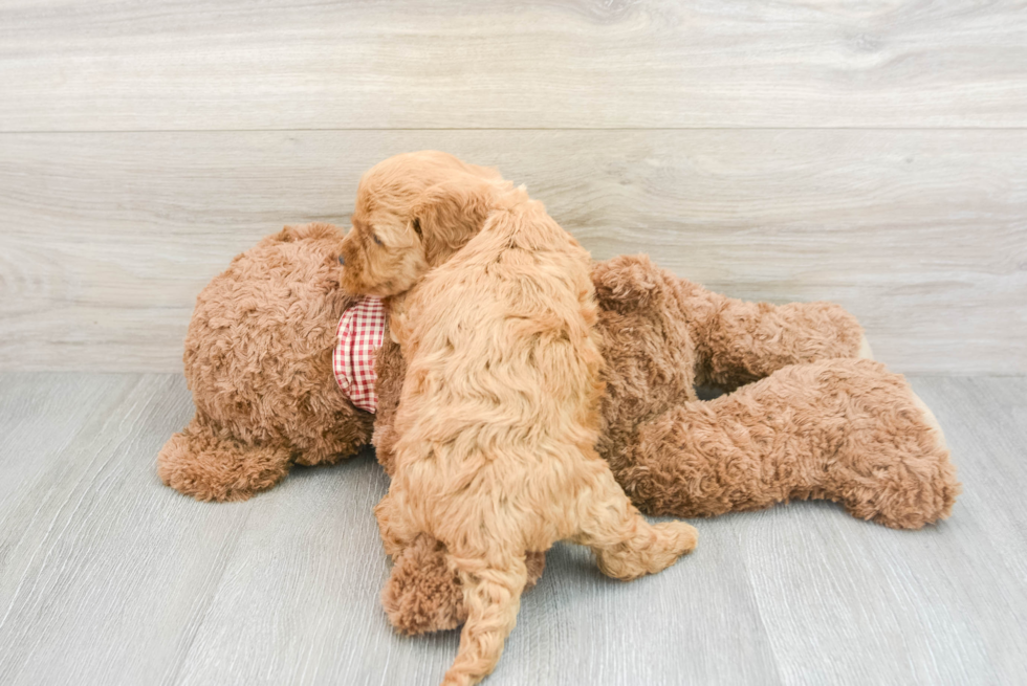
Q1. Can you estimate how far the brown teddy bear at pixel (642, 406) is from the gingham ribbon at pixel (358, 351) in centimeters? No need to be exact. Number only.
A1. 20

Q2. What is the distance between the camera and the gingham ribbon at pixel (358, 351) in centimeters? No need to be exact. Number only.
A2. 61

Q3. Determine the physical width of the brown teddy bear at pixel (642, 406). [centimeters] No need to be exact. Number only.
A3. 23

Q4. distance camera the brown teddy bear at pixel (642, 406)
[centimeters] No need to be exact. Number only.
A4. 61

